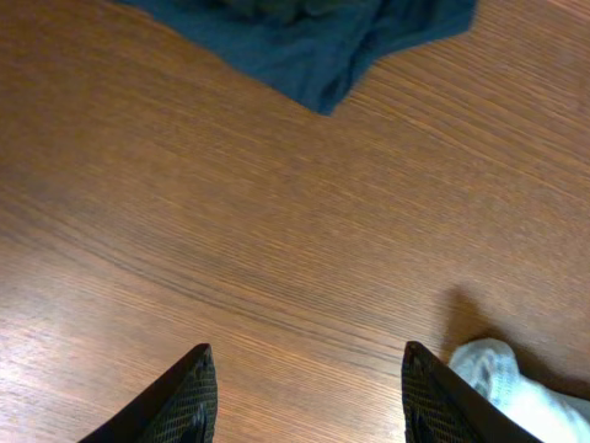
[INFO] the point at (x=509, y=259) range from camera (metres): 0.27
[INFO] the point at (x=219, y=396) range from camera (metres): 0.30
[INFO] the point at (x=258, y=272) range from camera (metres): 0.28
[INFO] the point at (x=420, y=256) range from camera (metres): 0.28
